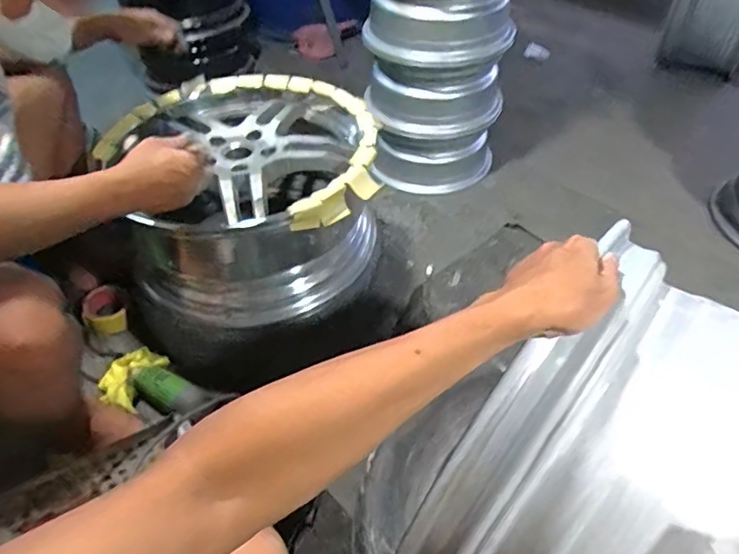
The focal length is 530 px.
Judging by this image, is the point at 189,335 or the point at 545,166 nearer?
the point at 189,335

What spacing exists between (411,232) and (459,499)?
92.5 centimetres

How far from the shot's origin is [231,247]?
86.3cm

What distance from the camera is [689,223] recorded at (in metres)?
1.338

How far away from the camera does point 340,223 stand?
0.887 meters

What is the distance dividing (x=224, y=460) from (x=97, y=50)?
4.925 feet

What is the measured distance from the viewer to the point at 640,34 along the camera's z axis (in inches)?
70.48

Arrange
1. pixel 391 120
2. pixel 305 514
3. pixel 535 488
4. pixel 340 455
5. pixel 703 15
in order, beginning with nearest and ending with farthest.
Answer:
pixel 340 455
pixel 535 488
pixel 305 514
pixel 391 120
pixel 703 15

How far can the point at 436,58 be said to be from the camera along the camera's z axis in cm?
128.0

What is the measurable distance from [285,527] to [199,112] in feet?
2.692

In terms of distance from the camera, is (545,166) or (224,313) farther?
(545,166)

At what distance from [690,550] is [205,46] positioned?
1977 millimetres

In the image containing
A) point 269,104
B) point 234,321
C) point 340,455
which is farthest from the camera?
point 269,104

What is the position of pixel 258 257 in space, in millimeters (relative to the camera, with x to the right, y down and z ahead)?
(-185, -33, 878)

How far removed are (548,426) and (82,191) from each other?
0.532m

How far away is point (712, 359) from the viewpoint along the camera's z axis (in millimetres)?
433

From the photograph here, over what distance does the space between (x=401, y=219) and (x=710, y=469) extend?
100.7 centimetres

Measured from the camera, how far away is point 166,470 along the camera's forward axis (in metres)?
0.291

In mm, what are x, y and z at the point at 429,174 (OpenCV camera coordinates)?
(163, -282, 1475)

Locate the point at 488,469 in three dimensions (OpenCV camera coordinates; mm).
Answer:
(91, 147, 412)

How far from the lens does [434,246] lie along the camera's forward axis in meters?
1.260

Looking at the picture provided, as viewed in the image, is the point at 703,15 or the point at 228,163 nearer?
the point at 228,163

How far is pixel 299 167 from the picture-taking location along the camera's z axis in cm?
91.3
